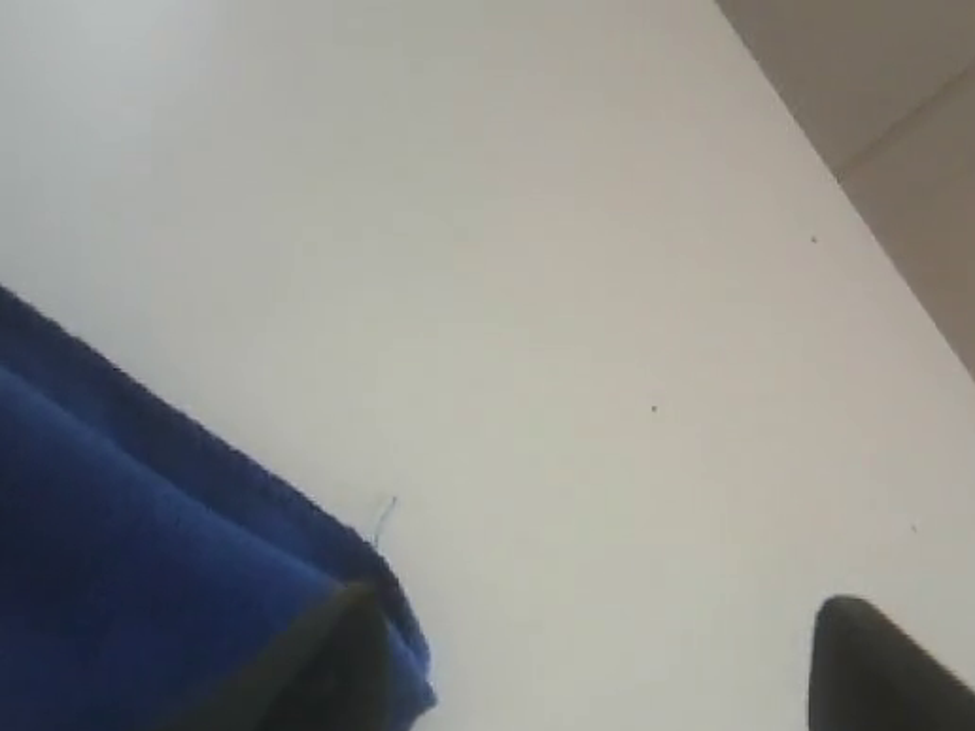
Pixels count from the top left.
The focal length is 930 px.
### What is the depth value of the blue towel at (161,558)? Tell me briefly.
Approximately 18.0 cm.

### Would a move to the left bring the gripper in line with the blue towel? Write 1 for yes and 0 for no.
1

